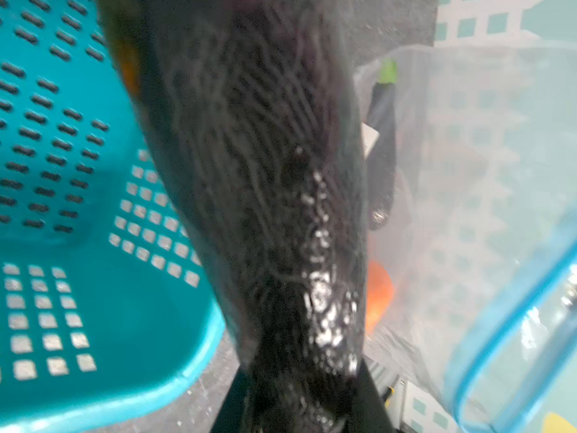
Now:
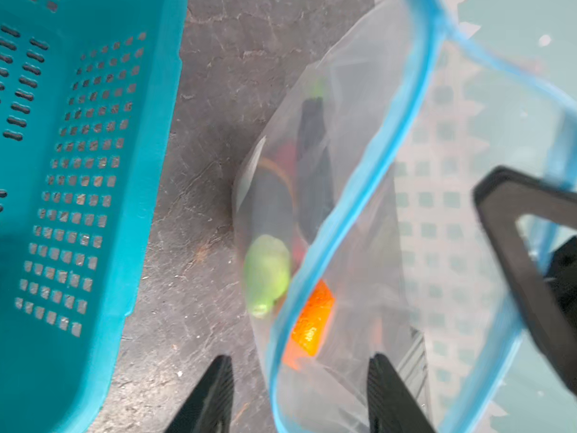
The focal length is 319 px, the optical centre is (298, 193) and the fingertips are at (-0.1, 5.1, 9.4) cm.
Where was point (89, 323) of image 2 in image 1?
[207, 276]
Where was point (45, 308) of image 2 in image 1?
[150, 251]
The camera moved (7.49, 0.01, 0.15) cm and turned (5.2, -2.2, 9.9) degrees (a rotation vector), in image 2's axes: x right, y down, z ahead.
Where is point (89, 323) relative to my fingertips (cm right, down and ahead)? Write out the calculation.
Same point in image 1: (207, 276)
Lens distortion: small
With the camera's turn undone = (207, 276) rotated by (-5.2, 2.2, -9.9) degrees = (236, 321)
Shift in x = 236 - 89 = 147 px
Pixels from centre = 236 - 298 = -62 px
Depth = (focal length × move right - pixels from centre × move ahead) / shift = (319 × 7.49 - (-62) × 0.15) / 147 = (2389.31 - (-9.3)) / 147 = 2398.61 / 147 = 16.3 cm
Right of the camera ≈ -10.7 cm
Down from the camera ≈ 6.2 cm
From the fingertips = (right, down, depth) - fingertips = (-10.7, 6.2, 16.3) - (-0.1, 5.1, 9.4) = (-10.6, 1.1, 6.9) cm
Between the fingers? no
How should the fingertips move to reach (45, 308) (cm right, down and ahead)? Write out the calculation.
Same point in image 1: (150, 251)
Lens distortion: small
With the camera's turn undone = (150, 251) rotated by (-5.2, 2.2, -9.9) degrees = (176, 304)
Shift in x = 176 - 45 = 131 px
Pixels from centre = 176 - 298 = -122 px
Depth = (focal length × move right - pixels from centre × move ahead) / shift = (319 × 7.49 - (-122) × 0.15) / 131 = (2389.31 - (-18.3)) / 131 = 2407.61 / 131 = 18.4 cm
Right of the camera ≈ -14.7 cm
Down from the camera ≈ 6.2 cm
From the fingertips = (right, down, depth) - fingertips = (-14.7, 6.2, 18.4) - (-0.1, 5.1, 9.4) = (-14.6, 1.1, 9.0) cm
Between the fingers? no
